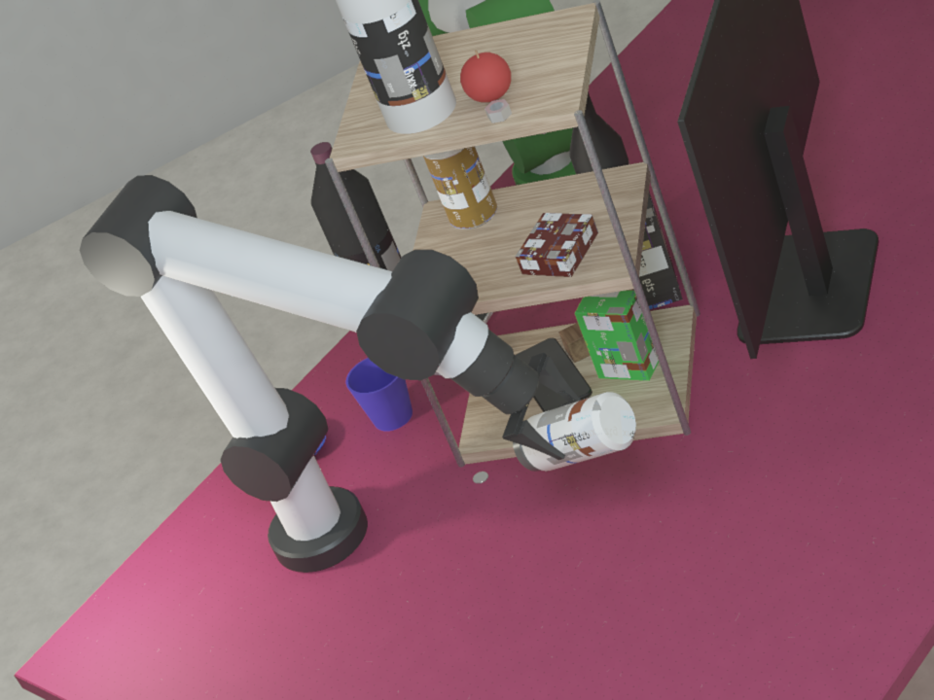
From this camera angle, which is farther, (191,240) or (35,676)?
(35,676)

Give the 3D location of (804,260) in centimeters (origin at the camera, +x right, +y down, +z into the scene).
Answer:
(44.3, -11.8, 275.0)

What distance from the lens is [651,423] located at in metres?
2.68

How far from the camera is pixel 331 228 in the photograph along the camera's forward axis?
2918 millimetres

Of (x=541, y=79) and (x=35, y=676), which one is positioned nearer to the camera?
(x=541, y=79)

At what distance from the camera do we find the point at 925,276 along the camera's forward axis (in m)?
2.76

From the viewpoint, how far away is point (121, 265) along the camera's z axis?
2424 millimetres

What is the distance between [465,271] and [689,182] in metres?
0.89

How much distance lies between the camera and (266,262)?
2333 mm

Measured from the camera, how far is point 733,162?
98.11 inches

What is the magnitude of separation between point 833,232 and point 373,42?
2.660 feet

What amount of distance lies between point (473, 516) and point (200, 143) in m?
2.81

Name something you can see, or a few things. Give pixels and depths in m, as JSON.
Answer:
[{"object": "monitor", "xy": [768, 179], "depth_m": 2.638}, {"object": "box", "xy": [556, 244], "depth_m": 2.564}]

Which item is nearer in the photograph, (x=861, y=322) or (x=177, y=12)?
(x=861, y=322)

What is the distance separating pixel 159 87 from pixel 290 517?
2.72 m

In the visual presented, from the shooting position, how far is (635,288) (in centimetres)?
252.3

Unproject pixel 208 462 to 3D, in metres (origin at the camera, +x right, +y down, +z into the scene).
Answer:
(-0.532, 0.231, 4.307)

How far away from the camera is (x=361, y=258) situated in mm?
2942
